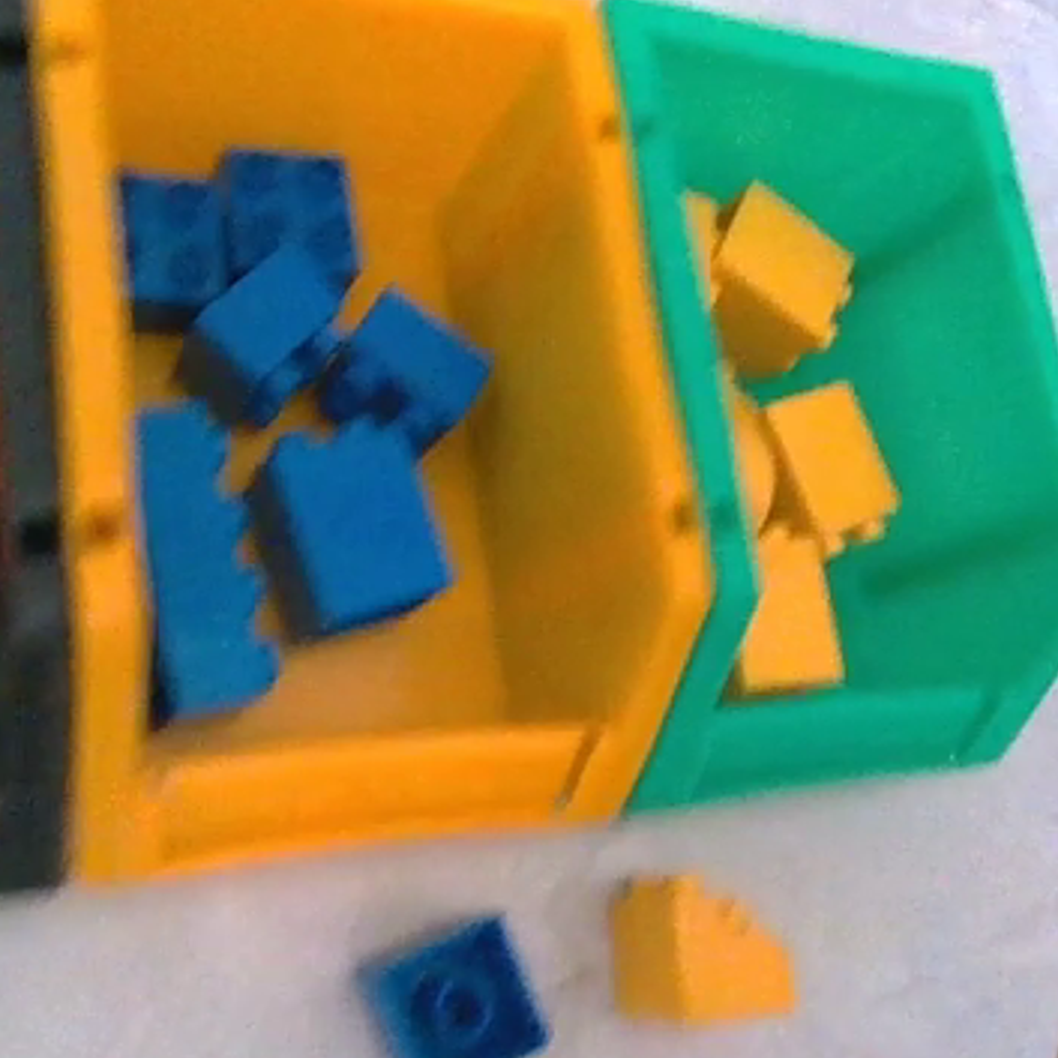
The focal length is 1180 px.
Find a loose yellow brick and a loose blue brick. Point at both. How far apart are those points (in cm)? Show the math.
Loose yellow brick: pixel (702, 951), depth ≈ 27.1 cm
Loose blue brick: pixel (451, 1011), depth ≈ 26.0 cm
Gap in the image plane ≈ 5.9 cm
Depth gap = 27.1 - 26.0 = 1.1 cm
Straight-line distance = √(gap in the image plane² + depth gap²) = √(5.9² + 1.1²) = 6.0 cm
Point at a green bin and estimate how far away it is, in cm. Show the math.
Position in the image: (1011, 463)
Edge pixels: (852, 47), (876, 775)
Span in pixels = √((876 - 852)² + (775 - 47)²) = 728 px
Actual span ≈ 18.2 cm
Depth = focal length · actual span / span in pixels = 1180 · 18.2 / 728 = 29.5 cm
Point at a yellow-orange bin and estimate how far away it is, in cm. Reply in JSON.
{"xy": [367, 792], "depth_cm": 23.6}
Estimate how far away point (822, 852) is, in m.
0.328
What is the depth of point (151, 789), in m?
0.214
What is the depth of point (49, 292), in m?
0.198
